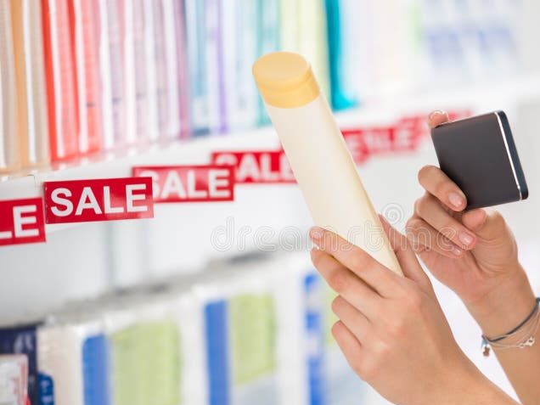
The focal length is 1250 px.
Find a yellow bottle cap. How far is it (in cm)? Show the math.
Location: (285, 80)
Edges: (255, 63), (317, 97)
Size in the image = √((317 - 255)² + (97 - 63)²) = 71 px
Physical size ≈ 5.2 cm
Distance from the camera = focal length × physical size / size in the image = 1250 × 5.2 / 71 = 91.5 cm
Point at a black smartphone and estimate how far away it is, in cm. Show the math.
Location: (481, 159)
Edges: (452, 121), (513, 200)
Size in the image = √((513 - 452)² + (200 - 121)²) = 100 px
Physical size ≈ 8.7 cm
Distance from the camera = focal length × physical size / size in the image = 1250 × 8.7 / 100 = 108.8 cm
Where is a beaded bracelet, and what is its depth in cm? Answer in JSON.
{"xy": [515, 331], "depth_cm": 123.8}
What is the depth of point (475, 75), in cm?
173.6
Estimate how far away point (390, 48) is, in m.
1.504
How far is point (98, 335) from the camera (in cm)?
104.5
